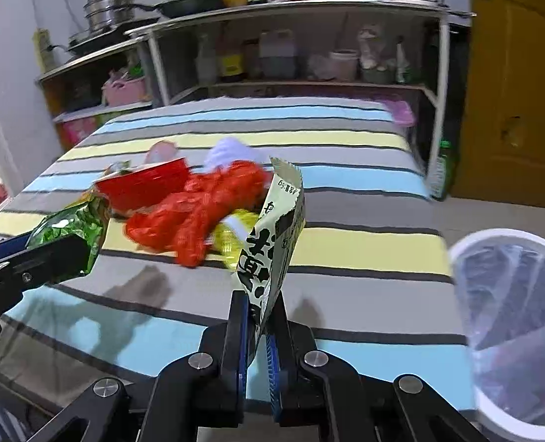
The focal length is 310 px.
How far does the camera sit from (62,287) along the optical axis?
0.703 ft

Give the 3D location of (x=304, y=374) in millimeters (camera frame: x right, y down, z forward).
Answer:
(9, 41, 74)

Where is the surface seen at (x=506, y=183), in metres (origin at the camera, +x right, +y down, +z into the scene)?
(0.967, -0.156, 0.972)

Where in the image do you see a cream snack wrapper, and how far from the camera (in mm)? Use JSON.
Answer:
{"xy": [275, 239], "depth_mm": 102}

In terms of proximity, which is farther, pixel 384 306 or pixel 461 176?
pixel 461 176

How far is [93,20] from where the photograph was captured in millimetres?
953

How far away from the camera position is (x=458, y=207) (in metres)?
1.048

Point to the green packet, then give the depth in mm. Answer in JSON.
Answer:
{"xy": [72, 229], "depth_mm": 137}

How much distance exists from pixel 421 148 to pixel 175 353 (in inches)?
53.13

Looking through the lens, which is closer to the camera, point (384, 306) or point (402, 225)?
point (384, 306)

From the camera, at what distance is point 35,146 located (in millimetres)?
1141

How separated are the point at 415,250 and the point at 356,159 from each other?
14.9cm

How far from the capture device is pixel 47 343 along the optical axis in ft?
0.552

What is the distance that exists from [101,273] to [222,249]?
0.373 ft

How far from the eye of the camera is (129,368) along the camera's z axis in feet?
0.522

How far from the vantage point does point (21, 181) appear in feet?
3.623

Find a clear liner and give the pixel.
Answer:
[532,333]

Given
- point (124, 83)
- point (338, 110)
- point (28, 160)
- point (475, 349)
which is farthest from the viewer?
point (28, 160)

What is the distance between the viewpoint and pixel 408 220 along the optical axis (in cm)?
24.8

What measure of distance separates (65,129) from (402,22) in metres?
1.693
